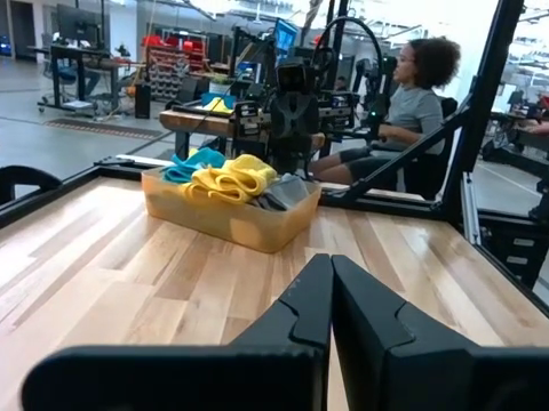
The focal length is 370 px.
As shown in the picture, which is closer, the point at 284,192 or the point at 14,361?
the point at 14,361

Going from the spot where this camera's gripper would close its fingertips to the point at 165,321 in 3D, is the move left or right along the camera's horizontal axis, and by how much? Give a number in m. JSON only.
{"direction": "left", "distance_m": 0.128}

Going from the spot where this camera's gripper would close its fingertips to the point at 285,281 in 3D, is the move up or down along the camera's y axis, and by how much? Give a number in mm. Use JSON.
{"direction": "down", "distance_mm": 78}

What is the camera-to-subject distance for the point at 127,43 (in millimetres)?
4904

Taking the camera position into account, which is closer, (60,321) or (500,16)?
(60,321)

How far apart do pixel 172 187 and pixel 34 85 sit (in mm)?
6426

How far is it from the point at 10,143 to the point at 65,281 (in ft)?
14.440

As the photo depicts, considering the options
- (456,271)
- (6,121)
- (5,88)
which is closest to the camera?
(456,271)

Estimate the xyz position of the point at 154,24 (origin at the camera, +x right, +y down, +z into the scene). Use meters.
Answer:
(-1.439, -2.200, 4.607)

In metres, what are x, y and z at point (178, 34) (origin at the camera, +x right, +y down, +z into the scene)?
(-1.128, -2.040, 4.513)

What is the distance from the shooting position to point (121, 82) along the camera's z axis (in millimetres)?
5368

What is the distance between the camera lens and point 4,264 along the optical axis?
1.460 feet

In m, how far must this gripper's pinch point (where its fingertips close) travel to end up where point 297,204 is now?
0.465

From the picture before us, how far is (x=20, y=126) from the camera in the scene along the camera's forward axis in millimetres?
4676

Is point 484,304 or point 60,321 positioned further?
point 484,304

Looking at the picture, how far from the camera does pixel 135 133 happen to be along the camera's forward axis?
4.889 meters

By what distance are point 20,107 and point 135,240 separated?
600.7 centimetres

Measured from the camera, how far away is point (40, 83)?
5.786 m

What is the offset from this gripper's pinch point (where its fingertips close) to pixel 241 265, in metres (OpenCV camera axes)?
(-0.061, 0.061, 0.397)

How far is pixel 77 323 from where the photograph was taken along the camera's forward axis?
0.365m

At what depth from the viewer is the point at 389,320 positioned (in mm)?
65

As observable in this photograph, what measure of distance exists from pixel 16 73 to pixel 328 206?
257.79 inches

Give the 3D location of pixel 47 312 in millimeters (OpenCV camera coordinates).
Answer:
(-222, 105, 377)

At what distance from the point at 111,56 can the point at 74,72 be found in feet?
2.343

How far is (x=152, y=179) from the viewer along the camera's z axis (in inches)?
23.57

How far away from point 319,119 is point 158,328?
0.398 m

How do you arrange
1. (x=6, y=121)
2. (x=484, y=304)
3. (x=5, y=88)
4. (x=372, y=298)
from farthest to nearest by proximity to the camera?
(x=5, y=88) → (x=6, y=121) → (x=484, y=304) → (x=372, y=298)
